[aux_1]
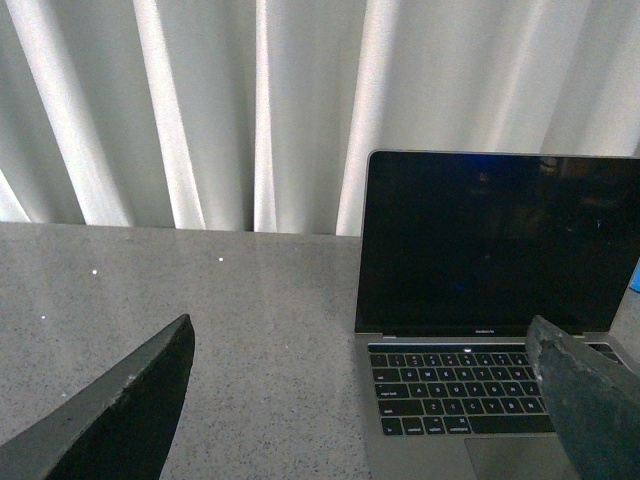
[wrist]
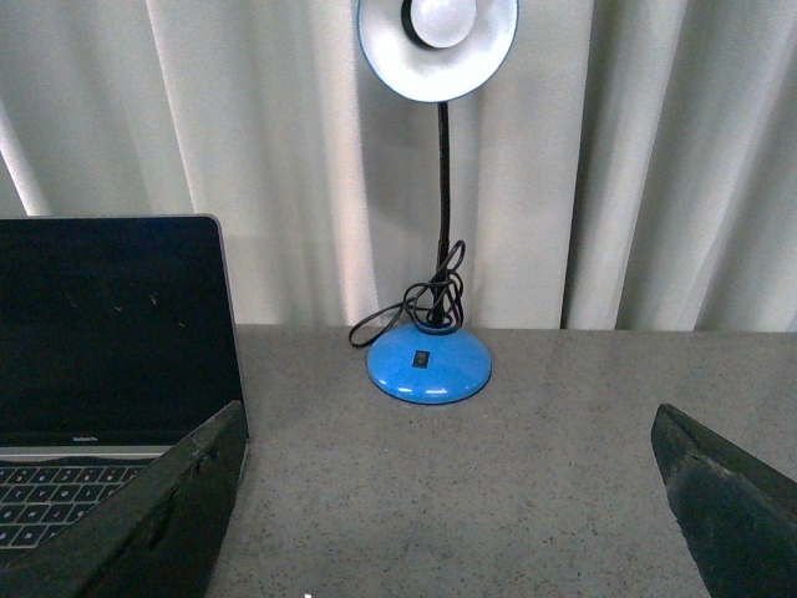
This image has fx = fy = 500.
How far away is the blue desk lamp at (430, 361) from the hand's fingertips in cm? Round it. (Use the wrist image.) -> The blue desk lamp at (430, 361) is 43 centimeters away.
